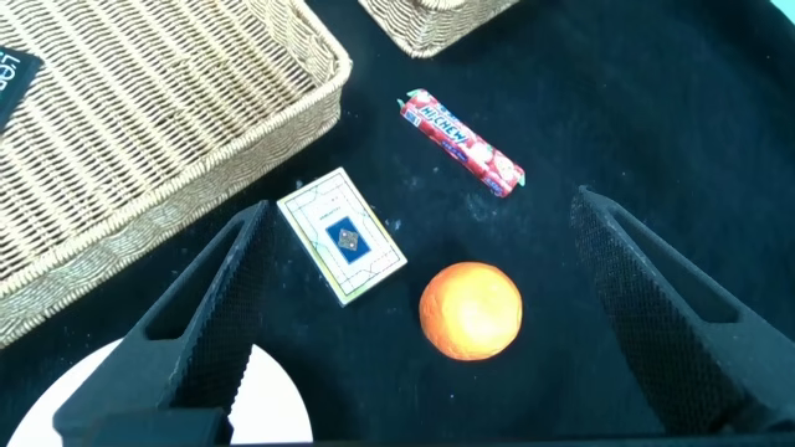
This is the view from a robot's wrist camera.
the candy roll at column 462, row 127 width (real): 30 mm
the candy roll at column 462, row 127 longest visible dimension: 125 mm
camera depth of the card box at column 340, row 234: 311 mm
